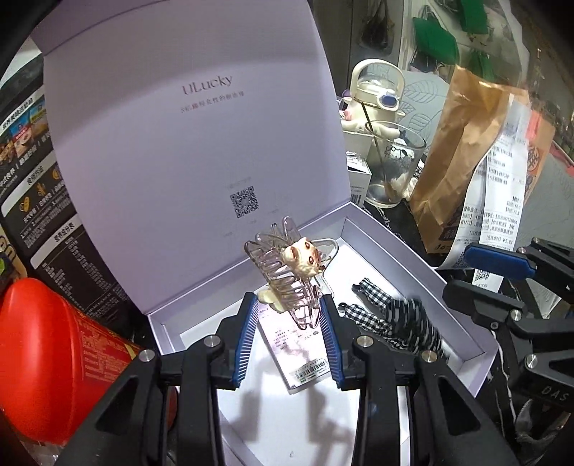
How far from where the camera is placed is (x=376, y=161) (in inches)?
9.98

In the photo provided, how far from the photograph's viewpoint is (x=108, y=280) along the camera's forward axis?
0.13 meters

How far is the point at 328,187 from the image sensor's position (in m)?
0.20

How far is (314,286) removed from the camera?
4.51 inches

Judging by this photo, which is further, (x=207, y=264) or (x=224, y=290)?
(x=224, y=290)

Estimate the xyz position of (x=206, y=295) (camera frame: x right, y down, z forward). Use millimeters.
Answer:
(-66, 44, 172)

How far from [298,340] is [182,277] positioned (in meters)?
0.11

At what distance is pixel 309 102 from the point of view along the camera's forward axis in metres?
0.15

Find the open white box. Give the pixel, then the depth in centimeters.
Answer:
(413, 265), 18.6 centimeters

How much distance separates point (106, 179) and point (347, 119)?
338 mm

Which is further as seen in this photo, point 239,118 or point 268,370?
point 268,370

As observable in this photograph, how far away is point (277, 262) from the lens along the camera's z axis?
108mm

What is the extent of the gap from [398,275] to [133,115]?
0.857 feet

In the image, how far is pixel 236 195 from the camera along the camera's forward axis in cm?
15.1

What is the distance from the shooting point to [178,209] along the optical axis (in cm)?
13.1

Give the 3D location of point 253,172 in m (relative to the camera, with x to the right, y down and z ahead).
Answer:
(-0.023, -0.051, 0.152)

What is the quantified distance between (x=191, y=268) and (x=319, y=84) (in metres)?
0.18

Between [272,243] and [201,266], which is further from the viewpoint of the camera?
[201,266]
